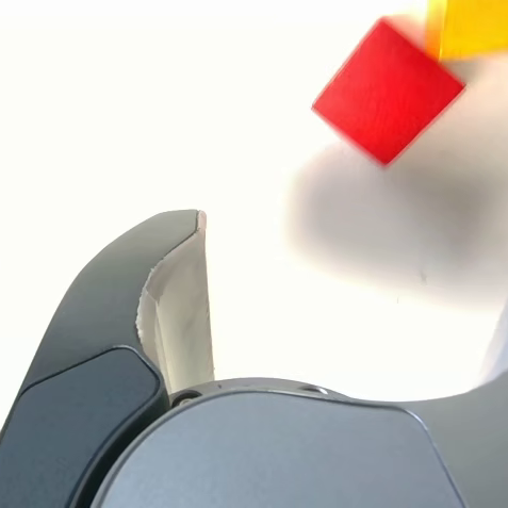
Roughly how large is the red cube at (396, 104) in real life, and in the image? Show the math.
Physical size ≈ 3.7 cm
Opposite edges: (346, 62), (424, 127)
Size in the image = √((424 − 346)² + (127 − 62)²) = 102 px
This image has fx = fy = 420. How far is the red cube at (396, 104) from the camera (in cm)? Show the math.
Distance = focal length × physical size / size in the image = 420 × 3.7 / 102 = 15.2 cm
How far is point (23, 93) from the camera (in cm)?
24.6
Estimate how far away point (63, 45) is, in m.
0.225
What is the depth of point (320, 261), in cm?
23.9
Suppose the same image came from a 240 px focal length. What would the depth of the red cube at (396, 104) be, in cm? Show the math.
Distance = focal length × physical size / size in the image = 240 × 3.7 / 102 = 8.7 cm
